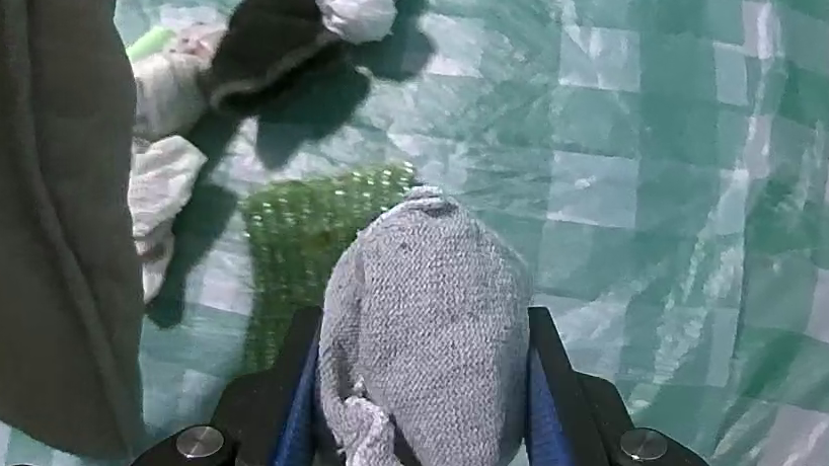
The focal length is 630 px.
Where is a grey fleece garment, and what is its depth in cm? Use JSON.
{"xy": [425, 316], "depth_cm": 9.3}
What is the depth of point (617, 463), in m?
0.073
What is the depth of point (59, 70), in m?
0.134
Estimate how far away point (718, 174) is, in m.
0.234
